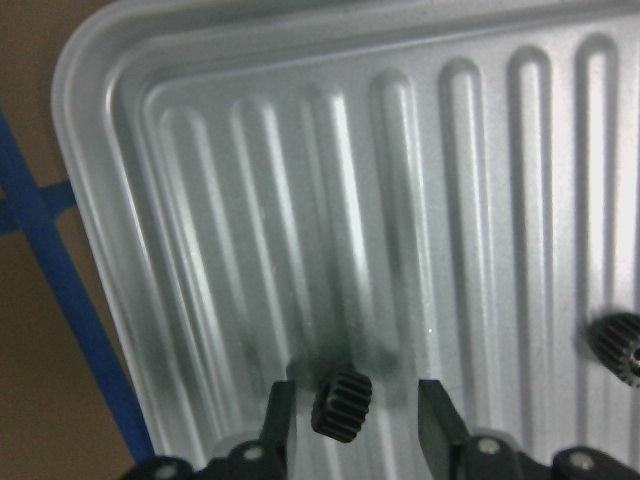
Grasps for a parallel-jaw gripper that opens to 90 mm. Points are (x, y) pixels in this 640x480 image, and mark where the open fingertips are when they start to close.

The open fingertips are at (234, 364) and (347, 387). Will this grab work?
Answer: No

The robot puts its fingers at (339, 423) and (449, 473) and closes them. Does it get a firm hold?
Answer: No

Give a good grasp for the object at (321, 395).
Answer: [[289, 374], [387, 411]]

